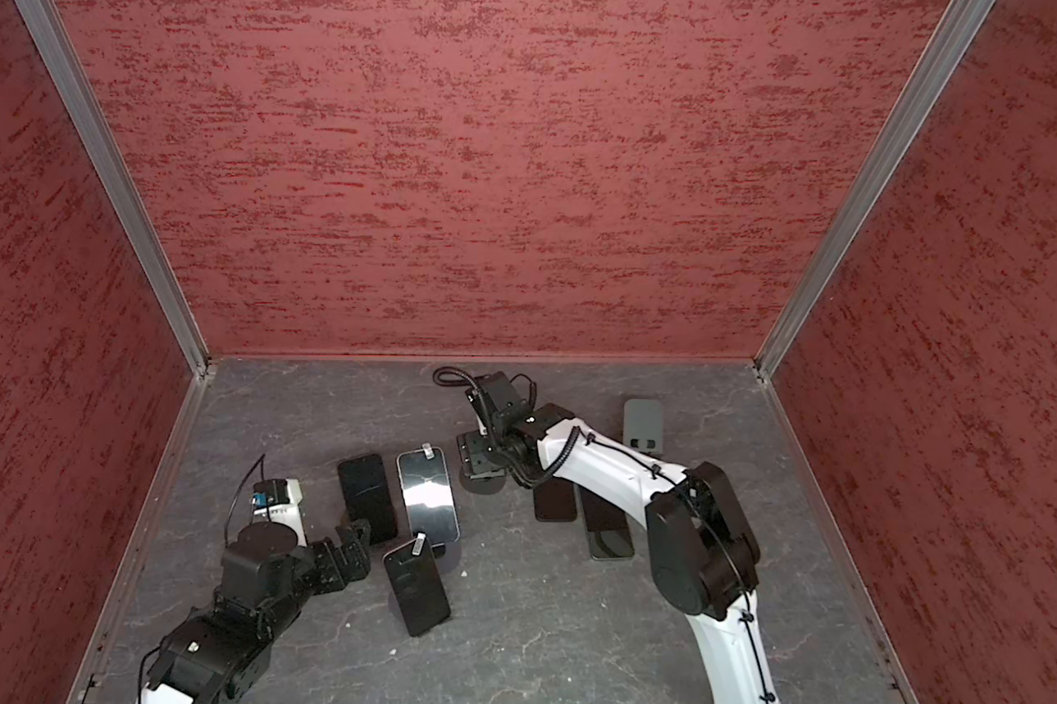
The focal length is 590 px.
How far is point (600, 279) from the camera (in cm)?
110.7
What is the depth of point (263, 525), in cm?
60.2
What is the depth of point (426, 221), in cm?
100.6
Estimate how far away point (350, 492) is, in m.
0.911
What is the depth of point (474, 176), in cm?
94.8
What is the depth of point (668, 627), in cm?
89.1
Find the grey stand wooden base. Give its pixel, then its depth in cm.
(643, 417), 103.8 cm
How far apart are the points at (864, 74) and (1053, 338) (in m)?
0.442
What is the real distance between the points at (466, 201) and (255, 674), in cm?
75.8
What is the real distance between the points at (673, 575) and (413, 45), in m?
0.742
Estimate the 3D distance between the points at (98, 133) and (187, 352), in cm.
44.9
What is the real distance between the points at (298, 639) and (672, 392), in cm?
82.6
